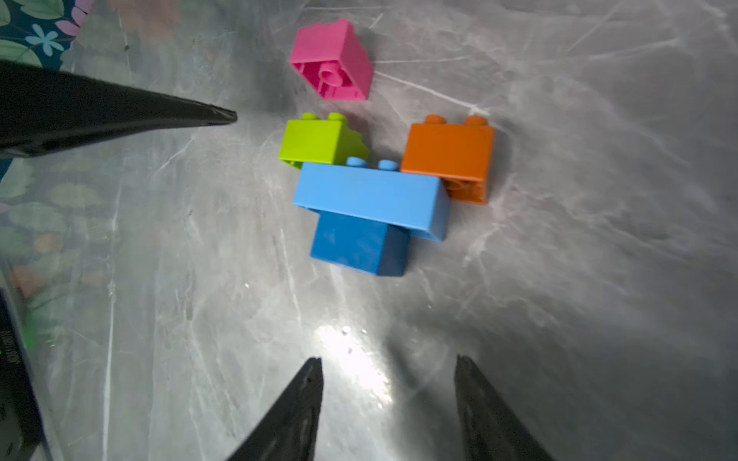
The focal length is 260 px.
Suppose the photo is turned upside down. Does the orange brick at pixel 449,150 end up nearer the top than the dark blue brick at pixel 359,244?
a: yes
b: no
b
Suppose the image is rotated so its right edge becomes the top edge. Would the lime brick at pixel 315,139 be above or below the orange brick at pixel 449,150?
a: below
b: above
a
